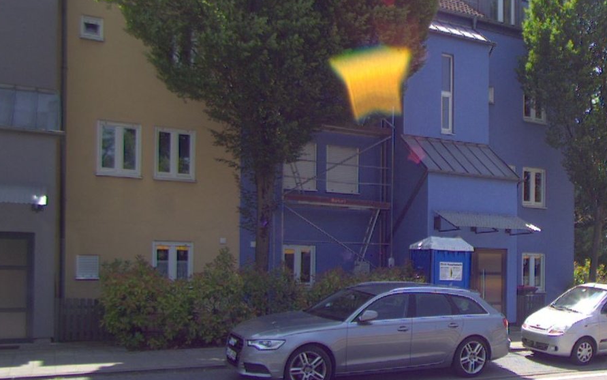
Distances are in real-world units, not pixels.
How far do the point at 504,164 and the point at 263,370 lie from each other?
37.0ft

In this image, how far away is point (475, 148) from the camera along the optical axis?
63.2 feet

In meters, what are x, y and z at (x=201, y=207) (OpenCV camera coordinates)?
(-2.47, 0.45, 17.85)

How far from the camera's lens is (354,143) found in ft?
63.8

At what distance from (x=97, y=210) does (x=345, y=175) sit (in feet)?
20.9

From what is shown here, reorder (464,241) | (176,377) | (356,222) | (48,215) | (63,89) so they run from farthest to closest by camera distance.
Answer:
(356,222) > (63,89) > (464,241) > (48,215) > (176,377)

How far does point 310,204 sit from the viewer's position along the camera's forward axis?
61.7ft

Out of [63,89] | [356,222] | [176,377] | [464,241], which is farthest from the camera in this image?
[356,222]

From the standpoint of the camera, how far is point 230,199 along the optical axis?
1809 cm

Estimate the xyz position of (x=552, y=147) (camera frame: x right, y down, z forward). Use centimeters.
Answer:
(832, -145, 2168)

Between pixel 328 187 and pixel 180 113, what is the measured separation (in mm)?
4165

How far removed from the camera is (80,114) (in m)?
17.2

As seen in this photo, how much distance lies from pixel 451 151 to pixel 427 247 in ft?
14.7

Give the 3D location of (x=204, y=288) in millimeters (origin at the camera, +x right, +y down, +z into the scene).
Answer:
(-1886, 1861, 13573)

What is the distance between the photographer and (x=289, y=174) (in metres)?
18.6

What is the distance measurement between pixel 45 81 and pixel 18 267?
4.12m

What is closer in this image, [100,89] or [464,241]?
[464,241]

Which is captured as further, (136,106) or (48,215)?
(136,106)

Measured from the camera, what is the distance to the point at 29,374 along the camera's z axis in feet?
34.7

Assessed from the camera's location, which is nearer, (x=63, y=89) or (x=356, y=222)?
(x=63, y=89)

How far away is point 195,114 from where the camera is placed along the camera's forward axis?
59.1 feet

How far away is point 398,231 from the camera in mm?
18367

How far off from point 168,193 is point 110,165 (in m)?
1.43
